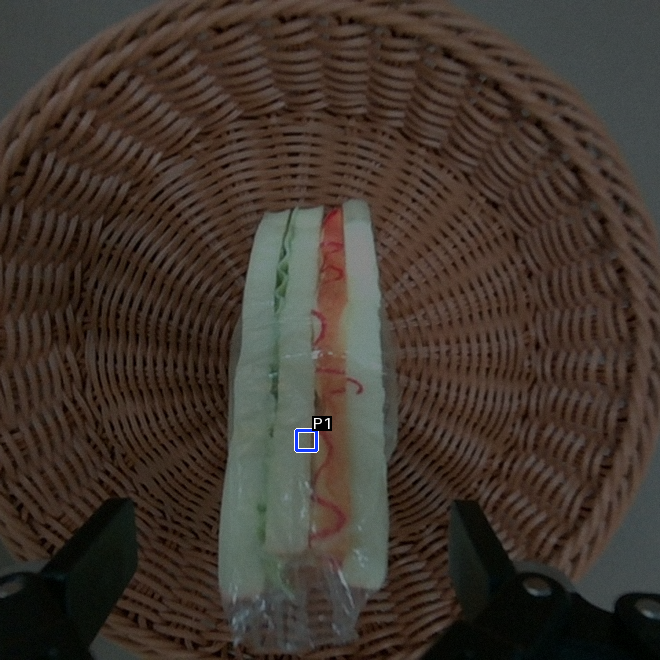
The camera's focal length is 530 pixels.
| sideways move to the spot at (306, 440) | 0.003m to the right |
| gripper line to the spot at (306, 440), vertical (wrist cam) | 0.022m up |
